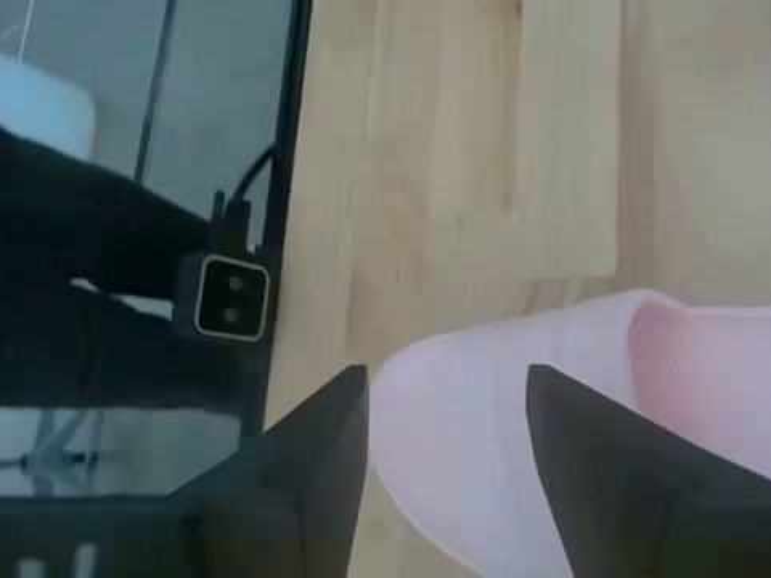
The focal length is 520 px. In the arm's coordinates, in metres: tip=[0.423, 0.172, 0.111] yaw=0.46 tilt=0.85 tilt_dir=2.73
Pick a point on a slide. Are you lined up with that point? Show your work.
Slide: at (458, 421)
Spot straight below the gripper: (612, 403)
Offset right in the picture ≈ -0.045 m
Offset up in the picture ≈ -0.008 m
Picture right, in the arm's axes = (cos(yaw), sin(yaw)) = (cos(0.46), sin(0.46)) = (0.896, 0.444)
Picture up, in the arm's axes = (-sin(yaw), cos(yaw)) = (-0.444, 0.896)
Move = offset right · picture right + offset up · picture up = -0.045 · (0.896, 0.444) + (-0.008) · (-0.444, 0.896) = (-0.037, -0.027) m
New position = tip + move = (0.423, 0.172) + (-0.037, -0.027) = (0.386, 0.145) m
Distance to move = √((-0.037)² + (-0.027)²) = 0.046 m
Lined up (within 0.02 m)? 0.046 ≥ 0.02, so no
